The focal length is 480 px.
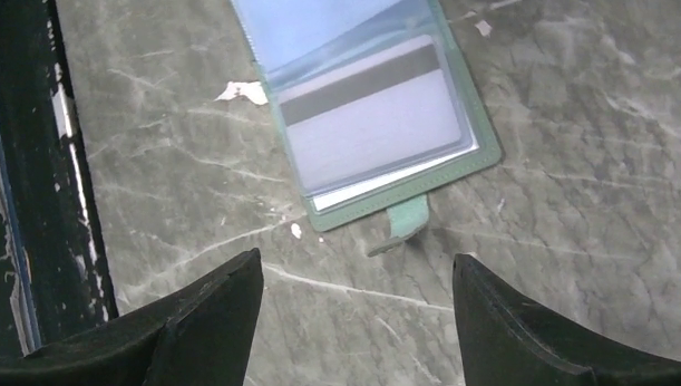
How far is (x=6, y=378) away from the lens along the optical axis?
0.048 m

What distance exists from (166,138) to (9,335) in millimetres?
182

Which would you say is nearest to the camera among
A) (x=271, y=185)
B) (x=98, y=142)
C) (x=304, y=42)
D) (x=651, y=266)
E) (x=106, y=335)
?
(x=106, y=335)

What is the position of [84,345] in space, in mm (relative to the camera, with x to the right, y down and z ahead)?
(-41, 25, 80)

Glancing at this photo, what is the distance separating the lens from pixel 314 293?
10.46 inches

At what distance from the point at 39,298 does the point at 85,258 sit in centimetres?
4.9

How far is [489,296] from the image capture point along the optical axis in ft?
0.333

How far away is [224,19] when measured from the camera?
0.929 ft

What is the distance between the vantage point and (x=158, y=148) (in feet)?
0.986

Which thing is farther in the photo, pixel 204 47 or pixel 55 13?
pixel 55 13

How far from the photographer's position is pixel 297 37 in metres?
0.253

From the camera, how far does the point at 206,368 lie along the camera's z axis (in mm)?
101

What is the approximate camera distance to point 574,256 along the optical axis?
0.719ft

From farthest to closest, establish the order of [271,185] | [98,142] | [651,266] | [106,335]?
[98,142], [271,185], [651,266], [106,335]

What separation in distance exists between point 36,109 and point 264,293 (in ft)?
0.663

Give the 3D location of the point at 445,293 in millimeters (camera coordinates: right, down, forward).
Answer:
(53, 51, 241)

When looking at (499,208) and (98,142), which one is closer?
(499,208)

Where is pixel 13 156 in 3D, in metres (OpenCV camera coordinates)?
(-0.219, -0.024, 0.339)

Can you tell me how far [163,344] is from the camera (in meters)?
0.082

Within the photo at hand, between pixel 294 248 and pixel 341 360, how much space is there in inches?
2.61

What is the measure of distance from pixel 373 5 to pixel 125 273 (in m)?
0.220

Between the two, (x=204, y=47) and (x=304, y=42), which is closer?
(x=304, y=42)

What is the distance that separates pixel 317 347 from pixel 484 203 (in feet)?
0.393
